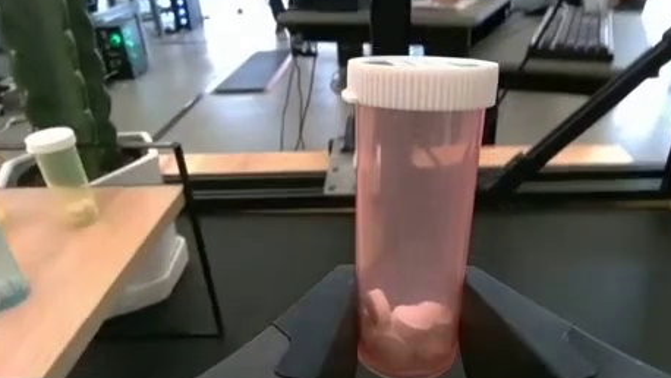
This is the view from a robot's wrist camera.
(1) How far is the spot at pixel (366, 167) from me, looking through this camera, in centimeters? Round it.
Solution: about 9 centimeters
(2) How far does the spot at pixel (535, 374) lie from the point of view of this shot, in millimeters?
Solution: about 63 millimeters
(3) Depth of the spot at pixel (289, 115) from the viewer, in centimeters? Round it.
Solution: about 330 centimeters
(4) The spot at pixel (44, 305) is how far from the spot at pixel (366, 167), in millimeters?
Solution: about 233 millimeters
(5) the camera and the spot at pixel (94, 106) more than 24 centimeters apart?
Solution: yes
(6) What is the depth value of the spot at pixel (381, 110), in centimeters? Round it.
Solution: about 8 centimeters
